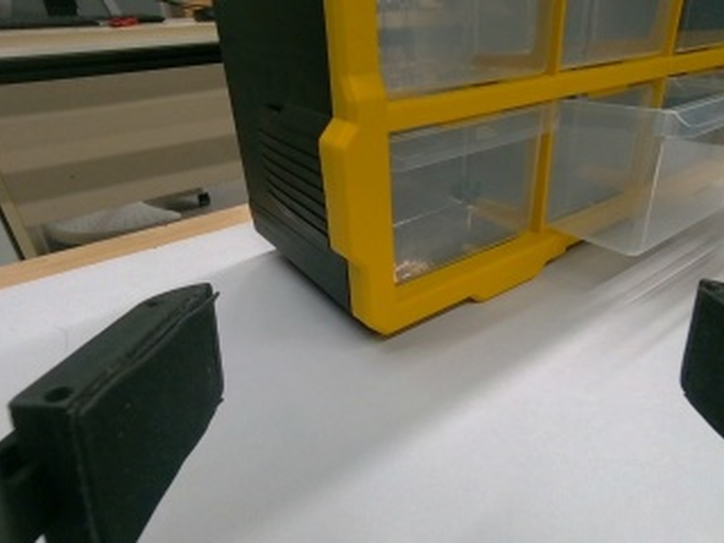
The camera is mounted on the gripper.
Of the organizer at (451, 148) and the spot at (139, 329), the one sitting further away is the organizer at (451, 148).
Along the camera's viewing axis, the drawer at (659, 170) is 24 cm out.
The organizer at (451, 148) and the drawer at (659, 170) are 11 cm apart.
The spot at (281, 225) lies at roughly 30 cm from the camera.
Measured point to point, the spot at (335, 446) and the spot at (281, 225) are 15 cm apart.
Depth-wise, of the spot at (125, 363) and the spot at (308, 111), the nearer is the spot at (125, 363).
